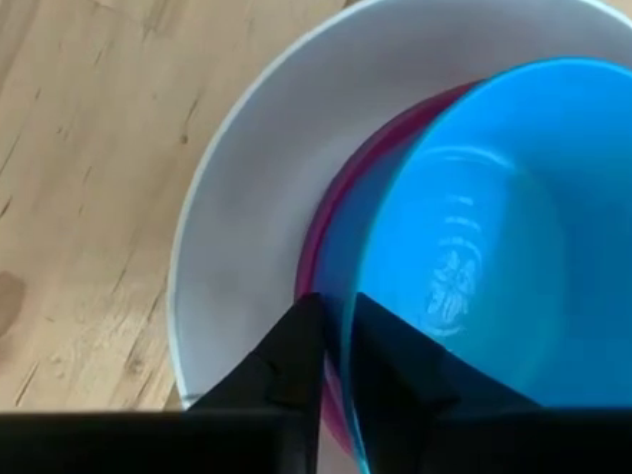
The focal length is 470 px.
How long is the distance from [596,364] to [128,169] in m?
0.160

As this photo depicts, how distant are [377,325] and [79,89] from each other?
0.417ft

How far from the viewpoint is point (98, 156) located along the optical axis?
152 mm

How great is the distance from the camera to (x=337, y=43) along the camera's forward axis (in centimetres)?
13.0

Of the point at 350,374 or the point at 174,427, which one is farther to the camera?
the point at 350,374

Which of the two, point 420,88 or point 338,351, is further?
point 420,88

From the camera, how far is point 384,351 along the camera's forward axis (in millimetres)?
76

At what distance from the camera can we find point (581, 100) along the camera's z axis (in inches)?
4.55

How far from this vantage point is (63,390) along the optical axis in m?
0.158

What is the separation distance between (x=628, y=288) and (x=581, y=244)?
18 millimetres

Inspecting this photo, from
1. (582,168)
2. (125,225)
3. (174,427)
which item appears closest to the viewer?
(174,427)

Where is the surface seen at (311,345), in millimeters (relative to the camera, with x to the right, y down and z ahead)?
(-1, 18, 78)

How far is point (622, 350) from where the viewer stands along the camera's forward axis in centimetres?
13.9

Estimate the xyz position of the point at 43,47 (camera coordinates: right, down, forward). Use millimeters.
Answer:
(-89, -62, 145)

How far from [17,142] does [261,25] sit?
9.1cm

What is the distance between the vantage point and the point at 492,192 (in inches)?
5.75

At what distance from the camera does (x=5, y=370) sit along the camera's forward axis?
152 mm

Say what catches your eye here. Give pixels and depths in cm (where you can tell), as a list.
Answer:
- purple bowl [310,257]
- blue bowl [543,244]: 15.2 cm
- white bowl [235,216]: 14.4 cm
